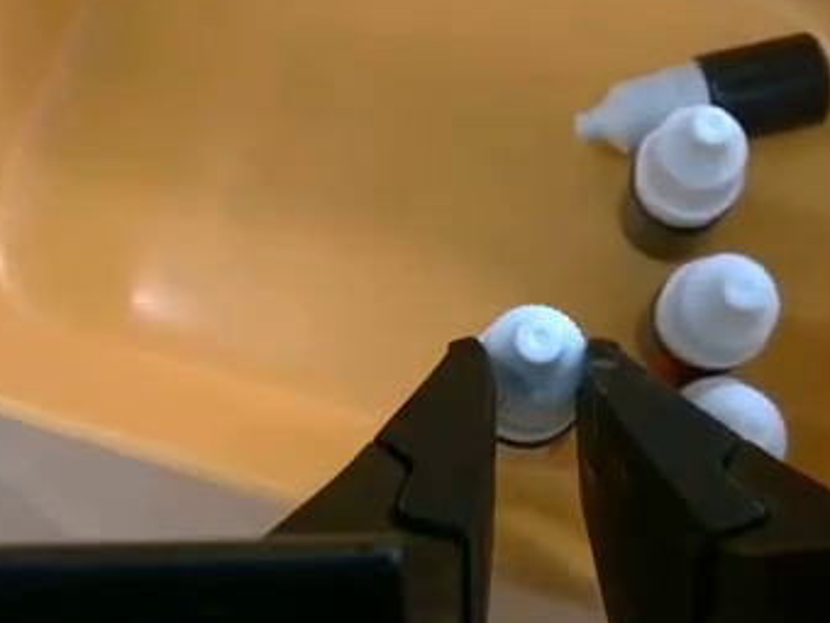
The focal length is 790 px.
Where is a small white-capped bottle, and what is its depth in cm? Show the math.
Location: (535, 343)
Edges: (527, 305), (550, 442)
Apparent size = √((550 − 527)² + (442 − 305)²) = 139 px
Physical size ≈ 1.8 cm
Depth = focal length × physical size / apparent size = 790 × 1.8 / 139 = 10.2 cm
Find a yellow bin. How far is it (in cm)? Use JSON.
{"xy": [145, 162], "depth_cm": 18.0}
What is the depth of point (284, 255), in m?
0.170
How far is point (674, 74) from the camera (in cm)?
15.9
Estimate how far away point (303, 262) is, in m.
0.169
